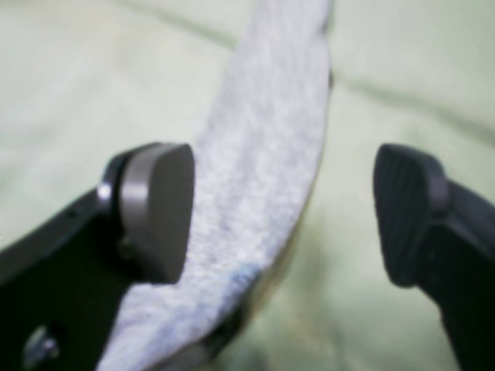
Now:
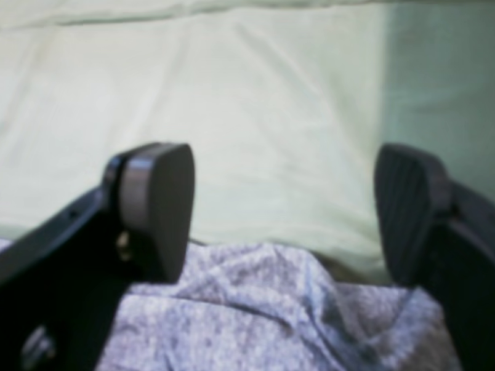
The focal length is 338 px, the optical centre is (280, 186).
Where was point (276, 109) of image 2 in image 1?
hidden
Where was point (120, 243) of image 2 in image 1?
on the gripper
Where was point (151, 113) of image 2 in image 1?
[272, 221]
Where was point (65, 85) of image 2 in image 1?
[146, 120]
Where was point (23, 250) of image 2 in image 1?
on the gripper
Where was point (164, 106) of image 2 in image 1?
[292, 217]
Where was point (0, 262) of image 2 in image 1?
on the gripper
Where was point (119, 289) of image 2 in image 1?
on the gripper
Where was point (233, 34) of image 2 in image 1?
hidden
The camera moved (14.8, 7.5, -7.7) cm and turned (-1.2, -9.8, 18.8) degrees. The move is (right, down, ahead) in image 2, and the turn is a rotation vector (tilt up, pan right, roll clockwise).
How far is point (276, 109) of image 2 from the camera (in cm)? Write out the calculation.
Match in image 1: hidden, so can't triangulate
Depth by eye ≈ 25.8 cm
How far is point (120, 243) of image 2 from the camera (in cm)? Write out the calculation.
Match in image 1: it moves with the camera, so can't triangulate
Depth by eye ≈ 8.0 cm
